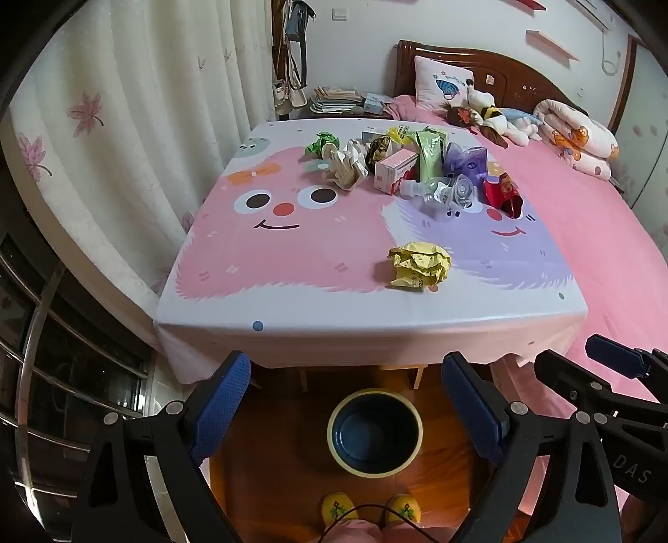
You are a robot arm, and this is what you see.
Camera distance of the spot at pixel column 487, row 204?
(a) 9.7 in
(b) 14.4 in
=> b
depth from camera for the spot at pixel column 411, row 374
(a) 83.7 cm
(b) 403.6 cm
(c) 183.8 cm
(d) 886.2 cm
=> a
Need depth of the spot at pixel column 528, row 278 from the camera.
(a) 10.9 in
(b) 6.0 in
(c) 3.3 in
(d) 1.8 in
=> a
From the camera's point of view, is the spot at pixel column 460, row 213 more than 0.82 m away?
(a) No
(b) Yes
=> a
